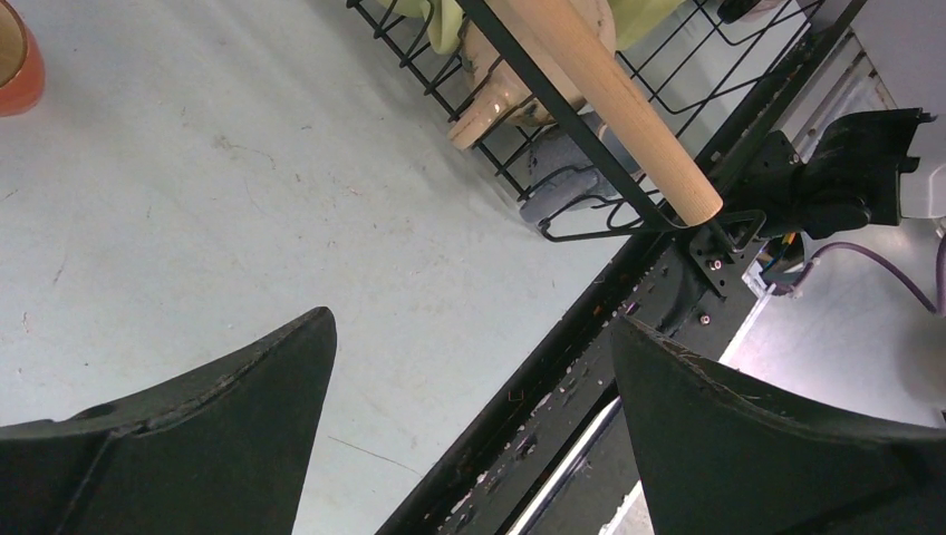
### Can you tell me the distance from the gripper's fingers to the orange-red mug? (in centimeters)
28.1 centimeters

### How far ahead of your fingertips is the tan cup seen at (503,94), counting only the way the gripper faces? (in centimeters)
20.1 centimeters

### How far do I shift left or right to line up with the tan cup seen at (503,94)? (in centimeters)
2.0 centimeters right

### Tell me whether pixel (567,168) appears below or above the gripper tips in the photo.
above

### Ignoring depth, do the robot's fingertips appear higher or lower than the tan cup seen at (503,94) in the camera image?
lower

